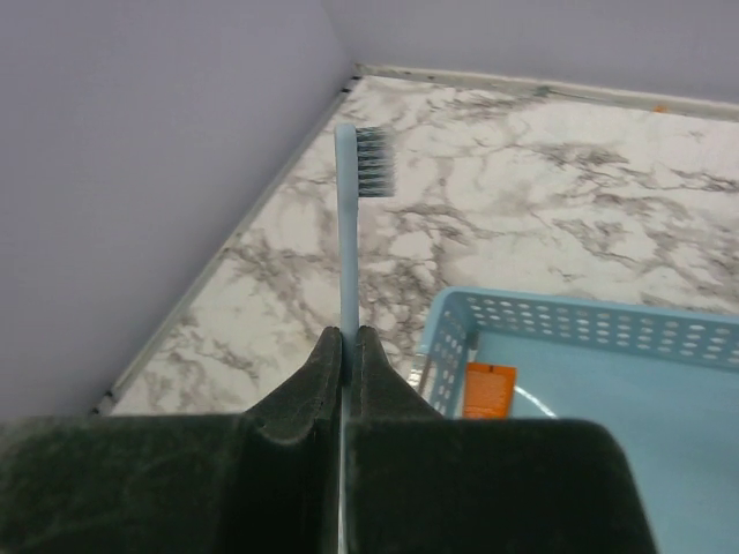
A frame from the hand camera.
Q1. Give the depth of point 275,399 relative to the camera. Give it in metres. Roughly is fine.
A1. 0.09m

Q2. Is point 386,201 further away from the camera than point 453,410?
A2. yes

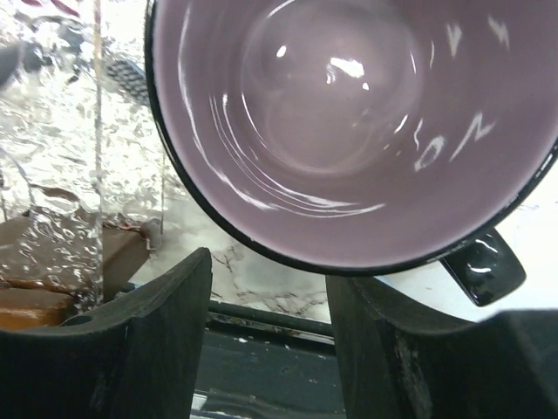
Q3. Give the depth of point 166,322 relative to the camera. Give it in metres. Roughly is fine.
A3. 0.09m

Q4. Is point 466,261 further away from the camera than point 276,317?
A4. no

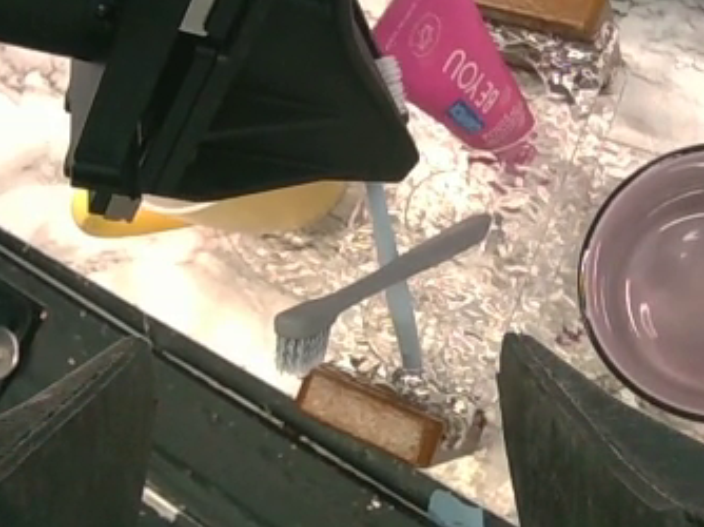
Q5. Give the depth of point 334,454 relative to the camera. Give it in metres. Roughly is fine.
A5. 0.41m

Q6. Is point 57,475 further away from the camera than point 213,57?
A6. no

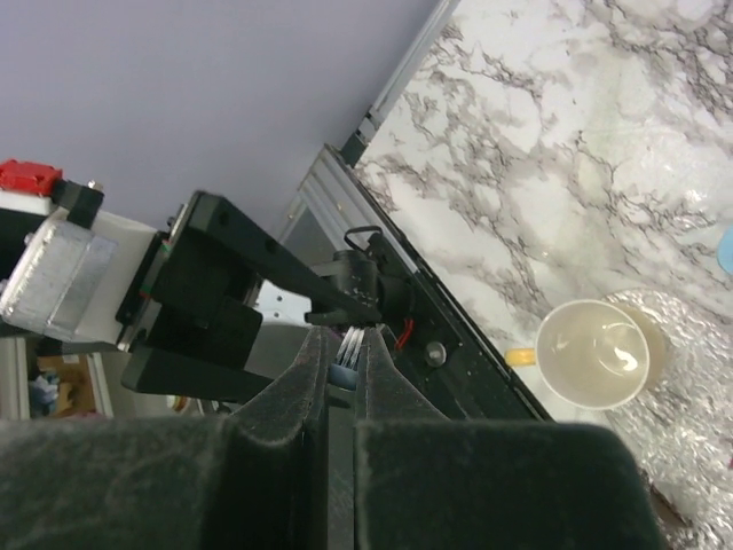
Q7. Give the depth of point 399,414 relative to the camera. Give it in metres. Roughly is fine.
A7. 0.08m

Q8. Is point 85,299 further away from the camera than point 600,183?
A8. no

